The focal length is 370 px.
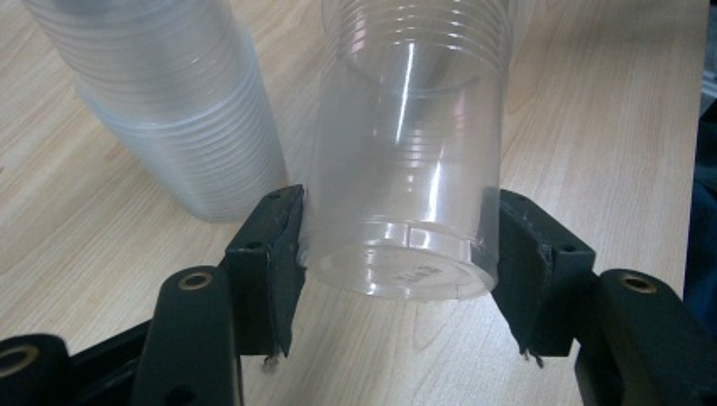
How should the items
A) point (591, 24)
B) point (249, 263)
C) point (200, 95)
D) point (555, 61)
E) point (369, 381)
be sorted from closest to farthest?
point (249, 263)
point (200, 95)
point (369, 381)
point (555, 61)
point (591, 24)

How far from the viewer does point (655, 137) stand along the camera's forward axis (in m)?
0.25

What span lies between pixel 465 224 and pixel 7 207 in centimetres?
27.3

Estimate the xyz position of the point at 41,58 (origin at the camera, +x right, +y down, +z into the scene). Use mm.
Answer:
(-237, -108, 272)

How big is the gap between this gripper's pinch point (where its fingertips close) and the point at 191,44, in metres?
0.09

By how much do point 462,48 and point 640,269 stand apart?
0.20 m

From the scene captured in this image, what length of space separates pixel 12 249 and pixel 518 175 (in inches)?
12.04

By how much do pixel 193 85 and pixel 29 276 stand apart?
0.16 m

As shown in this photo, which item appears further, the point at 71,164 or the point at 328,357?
the point at 71,164

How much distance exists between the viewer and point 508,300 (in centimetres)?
8.9

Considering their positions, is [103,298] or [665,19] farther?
[665,19]

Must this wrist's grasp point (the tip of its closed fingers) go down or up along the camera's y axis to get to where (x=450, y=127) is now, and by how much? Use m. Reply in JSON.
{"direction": "up", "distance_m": 0.024}

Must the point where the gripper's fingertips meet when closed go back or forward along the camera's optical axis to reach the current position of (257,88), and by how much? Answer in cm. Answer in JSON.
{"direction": "forward", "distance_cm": 5.3}

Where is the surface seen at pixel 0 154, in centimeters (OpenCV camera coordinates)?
(-23.0, -3.1, 23.5)

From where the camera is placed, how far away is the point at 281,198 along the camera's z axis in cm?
9.7

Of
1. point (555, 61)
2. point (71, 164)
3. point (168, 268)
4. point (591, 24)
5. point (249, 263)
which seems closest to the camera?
point (249, 263)

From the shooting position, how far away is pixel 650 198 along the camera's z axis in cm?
23.3

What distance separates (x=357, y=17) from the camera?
0.287 ft

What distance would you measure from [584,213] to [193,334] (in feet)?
0.78

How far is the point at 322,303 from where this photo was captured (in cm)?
19.9

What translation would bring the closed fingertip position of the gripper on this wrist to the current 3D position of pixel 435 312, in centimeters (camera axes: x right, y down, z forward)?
(3.2, 5.1, 8.5)

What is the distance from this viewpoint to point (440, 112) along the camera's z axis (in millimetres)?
82

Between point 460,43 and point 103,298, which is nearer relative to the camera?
point 460,43

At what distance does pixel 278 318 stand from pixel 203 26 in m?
0.10

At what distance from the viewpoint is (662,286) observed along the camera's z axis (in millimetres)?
67

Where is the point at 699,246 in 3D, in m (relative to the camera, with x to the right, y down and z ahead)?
(0.211, 0.026, 0.226)

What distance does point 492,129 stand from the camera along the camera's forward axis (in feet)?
0.29
